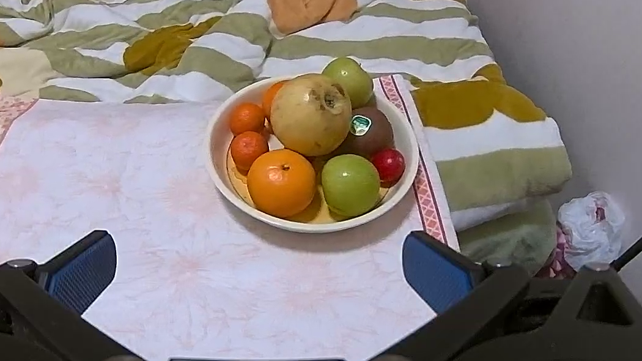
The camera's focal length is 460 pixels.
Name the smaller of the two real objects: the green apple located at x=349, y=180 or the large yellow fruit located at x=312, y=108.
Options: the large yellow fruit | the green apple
the green apple

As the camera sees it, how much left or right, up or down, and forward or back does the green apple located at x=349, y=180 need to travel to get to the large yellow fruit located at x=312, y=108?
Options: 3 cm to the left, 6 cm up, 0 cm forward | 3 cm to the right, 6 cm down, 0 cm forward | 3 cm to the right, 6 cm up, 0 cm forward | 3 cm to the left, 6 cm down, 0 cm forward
3 cm to the left, 6 cm up, 0 cm forward

